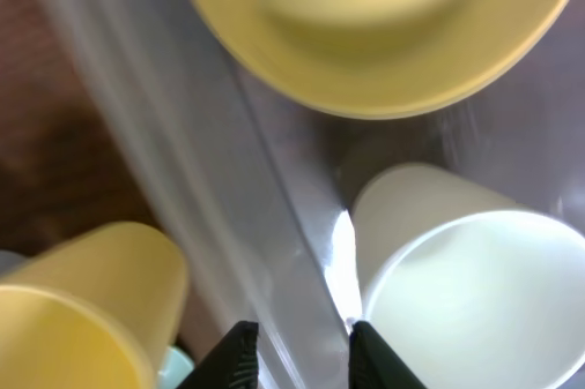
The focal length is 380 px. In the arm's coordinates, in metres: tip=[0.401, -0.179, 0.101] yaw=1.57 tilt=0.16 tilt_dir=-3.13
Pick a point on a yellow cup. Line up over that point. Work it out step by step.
Yellow cup: at (47, 339)
Spot straight below the gripper: (294, 213)
Gap right in the image: about -0.109 m
Gap up in the image: about -0.046 m
Image right, in the arm's axes = (cos(yaw), sin(yaw)) = (cos(1.57), sin(1.57)) = (0.001, 1.000)
Image up, in the arm's axes = (-sin(yaw), cos(yaw)) = (-1.000, 0.001)
Move = gap right * image right + gap up * image up = -0.109 * (0.001, 1.000) + (-0.046) * (-1.000, 0.001) = (0.046, -0.109) m
Target = tip + move = (0.401, -0.179) + (0.046, -0.109) = (0.447, -0.288) m
Distance to move = sqrt(0.046^2 + (-0.109)^2) = 0.118 m
Lined up to begin with (within 0.02 m)? 0.118 >= 0.02, so no
